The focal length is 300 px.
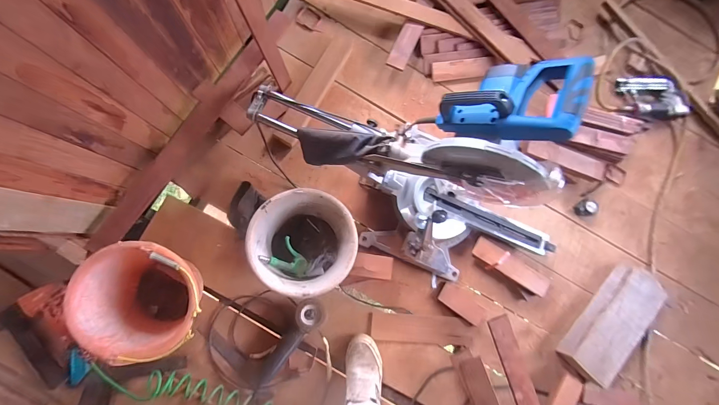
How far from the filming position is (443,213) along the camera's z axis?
0.759 metres

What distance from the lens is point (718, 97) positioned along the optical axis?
1.151 metres

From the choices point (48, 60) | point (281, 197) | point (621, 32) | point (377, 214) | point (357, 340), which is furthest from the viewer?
point (621, 32)

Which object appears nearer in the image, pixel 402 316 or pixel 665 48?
pixel 402 316

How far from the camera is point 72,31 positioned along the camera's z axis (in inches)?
22.15

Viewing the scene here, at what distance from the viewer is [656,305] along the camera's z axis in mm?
1027

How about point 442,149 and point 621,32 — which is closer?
point 442,149

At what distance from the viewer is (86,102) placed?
2.168 feet

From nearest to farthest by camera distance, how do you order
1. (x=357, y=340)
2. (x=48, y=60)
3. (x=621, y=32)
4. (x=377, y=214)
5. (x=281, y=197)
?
(x=48, y=60), (x=281, y=197), (x=357, y=340), (x=377, y=214), (x=621, y=32)

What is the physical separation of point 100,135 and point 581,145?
1448 mm

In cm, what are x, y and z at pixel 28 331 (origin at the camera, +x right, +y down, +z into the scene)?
(-89.1, 34.8, 81.7)

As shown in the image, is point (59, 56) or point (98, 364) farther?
point (98, 364)

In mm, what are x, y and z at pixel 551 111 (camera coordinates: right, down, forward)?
(330, -157, 521)

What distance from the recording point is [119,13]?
621 millimetres

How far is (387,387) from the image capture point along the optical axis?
927 millimetres

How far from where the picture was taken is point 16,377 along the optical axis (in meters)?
0.843

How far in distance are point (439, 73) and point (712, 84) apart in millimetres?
1084

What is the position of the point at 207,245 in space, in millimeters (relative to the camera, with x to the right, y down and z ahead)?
(-461, 132, 922)

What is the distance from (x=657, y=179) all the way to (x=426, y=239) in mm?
966

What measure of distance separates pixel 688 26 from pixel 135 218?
212.1 centimetres

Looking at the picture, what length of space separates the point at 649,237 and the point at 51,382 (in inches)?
76.91

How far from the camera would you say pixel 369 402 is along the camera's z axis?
2.791 feet

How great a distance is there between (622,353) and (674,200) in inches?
23.54
